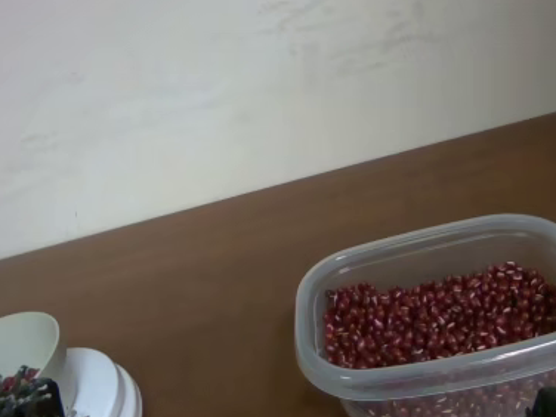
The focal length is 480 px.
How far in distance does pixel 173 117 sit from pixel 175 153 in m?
0.046

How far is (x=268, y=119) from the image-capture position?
1.971ft

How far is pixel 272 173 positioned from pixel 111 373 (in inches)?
14.00

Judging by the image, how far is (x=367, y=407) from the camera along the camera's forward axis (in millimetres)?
237

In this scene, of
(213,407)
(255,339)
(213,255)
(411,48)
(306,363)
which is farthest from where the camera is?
(411,48)

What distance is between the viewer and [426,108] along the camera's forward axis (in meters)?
0.587

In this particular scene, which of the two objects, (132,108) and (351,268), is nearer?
(351,268)

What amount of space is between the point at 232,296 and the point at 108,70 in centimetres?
32.3

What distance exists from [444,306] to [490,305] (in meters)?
0.027

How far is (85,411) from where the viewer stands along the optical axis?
30.6 centimetres

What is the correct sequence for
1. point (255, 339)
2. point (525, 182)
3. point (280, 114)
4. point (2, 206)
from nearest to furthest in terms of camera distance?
point (255, 339)
point (525, 182)
point (280, 114)
point (2, 206)

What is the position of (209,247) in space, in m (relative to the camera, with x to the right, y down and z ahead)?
(-0.076, 0.044, 0.540)

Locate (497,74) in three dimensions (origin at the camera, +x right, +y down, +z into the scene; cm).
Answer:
(26.1, -15.9, 56.5)

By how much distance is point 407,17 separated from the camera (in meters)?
0.542

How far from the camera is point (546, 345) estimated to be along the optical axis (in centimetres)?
20.0

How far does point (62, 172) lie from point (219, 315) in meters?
0.350

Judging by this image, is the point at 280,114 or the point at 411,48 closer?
the point at 411,48

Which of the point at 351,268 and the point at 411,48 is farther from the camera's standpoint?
the point at 411,48

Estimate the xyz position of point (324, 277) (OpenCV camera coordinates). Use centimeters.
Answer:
(2.9, 4.3, 30.0)

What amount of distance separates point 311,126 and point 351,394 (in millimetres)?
427

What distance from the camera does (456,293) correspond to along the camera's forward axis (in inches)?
11.49

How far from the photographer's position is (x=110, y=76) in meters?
0.587

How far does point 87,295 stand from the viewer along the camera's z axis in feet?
1.728
